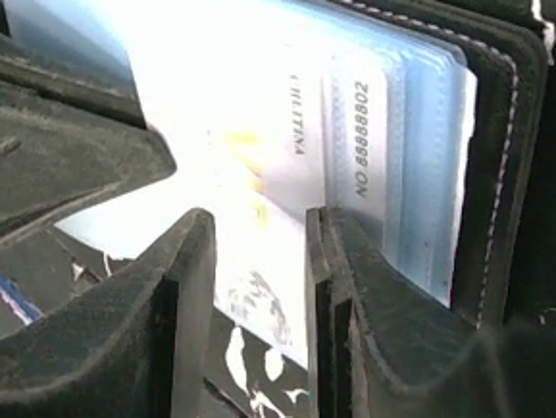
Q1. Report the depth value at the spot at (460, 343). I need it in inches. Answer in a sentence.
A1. The depth is 3.1 inches.

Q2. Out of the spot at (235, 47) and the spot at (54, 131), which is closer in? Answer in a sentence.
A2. The spot at (235, 47) is in front.

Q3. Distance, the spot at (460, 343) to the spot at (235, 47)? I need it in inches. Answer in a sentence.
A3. My estimate is 3.4 inches.

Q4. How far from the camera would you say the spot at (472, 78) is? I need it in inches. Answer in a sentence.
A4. I'd estimate 4.6 inches.

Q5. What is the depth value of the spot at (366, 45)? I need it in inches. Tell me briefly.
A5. Around 4.9 inches.

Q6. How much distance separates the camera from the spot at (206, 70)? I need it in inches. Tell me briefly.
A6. About 6.2 inches.

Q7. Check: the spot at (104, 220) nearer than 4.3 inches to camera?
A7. Nope.

